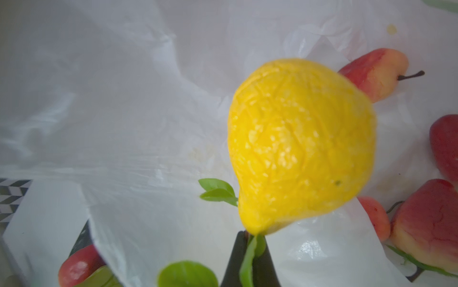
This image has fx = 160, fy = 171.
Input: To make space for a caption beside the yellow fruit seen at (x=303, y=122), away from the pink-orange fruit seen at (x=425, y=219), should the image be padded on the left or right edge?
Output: left
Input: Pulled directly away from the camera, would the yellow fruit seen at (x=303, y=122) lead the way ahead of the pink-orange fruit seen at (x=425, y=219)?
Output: no
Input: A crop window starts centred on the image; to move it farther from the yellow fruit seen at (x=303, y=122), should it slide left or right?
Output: left
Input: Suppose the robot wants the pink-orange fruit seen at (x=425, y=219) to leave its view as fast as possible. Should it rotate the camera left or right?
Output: left
